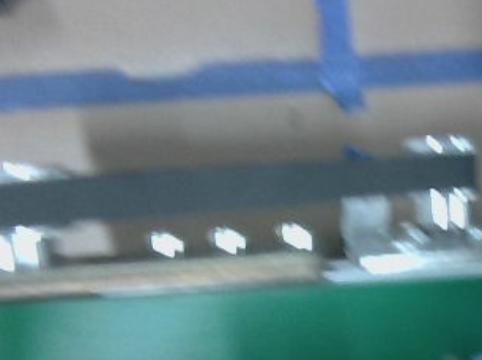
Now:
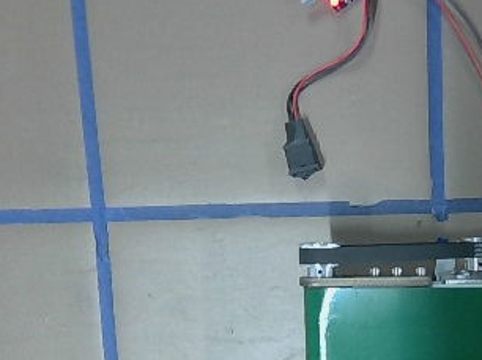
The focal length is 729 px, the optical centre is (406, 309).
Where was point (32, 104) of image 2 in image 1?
out of view
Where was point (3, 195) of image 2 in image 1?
out of view
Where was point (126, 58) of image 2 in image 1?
out of view
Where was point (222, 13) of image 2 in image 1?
out of view
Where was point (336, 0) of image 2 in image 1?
out of view
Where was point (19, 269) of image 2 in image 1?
out of view
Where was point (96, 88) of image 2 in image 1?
out of view
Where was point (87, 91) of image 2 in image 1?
out of view
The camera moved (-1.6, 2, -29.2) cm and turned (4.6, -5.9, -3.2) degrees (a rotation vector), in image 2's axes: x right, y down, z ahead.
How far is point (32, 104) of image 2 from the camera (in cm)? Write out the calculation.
Same point in image 1: out of view, so can't triangulate
Depth ≈ 51.0 cm
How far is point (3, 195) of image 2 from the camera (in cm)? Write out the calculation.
Same point in image 1: out of view, so can't triangulate
Depth ≈ 52.0 cm
